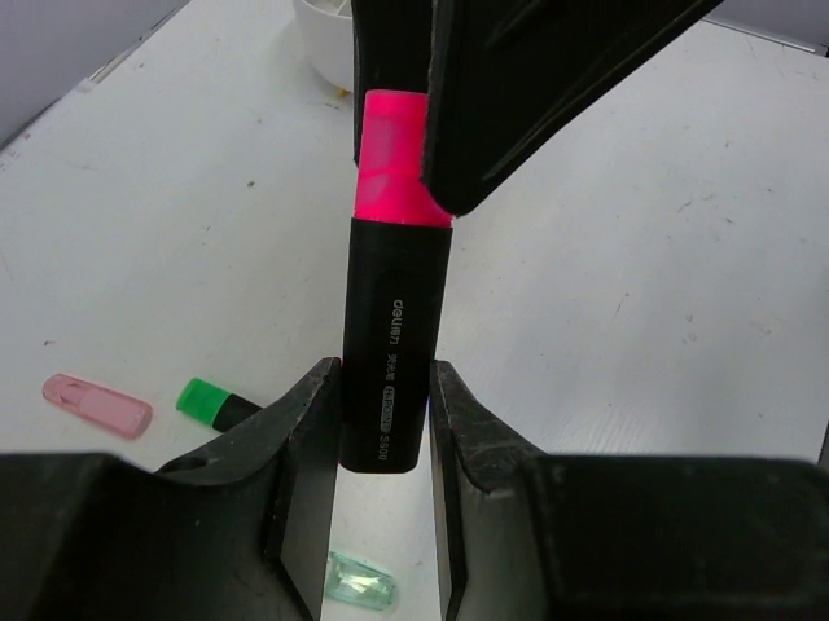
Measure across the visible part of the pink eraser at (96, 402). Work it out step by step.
Physical size ≈ 2.4 cm
Edge pixels: (89, 420), (103, 388)
Size in pixels = √((103 - 89)² + (420 - 388)²) = 35 px
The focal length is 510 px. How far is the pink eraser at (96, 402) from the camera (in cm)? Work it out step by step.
Depth = focal length · physical size / size in pixels = 510 · 2.4 / 35 = 35.0 cm
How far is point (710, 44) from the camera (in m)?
0.497
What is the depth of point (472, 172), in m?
0.113
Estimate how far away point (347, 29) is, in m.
0.397
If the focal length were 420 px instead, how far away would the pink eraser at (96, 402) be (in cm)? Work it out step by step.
Depth = focal length · physical size / size in pixels = 420 · 2.4 / 35 = 28.8 cm
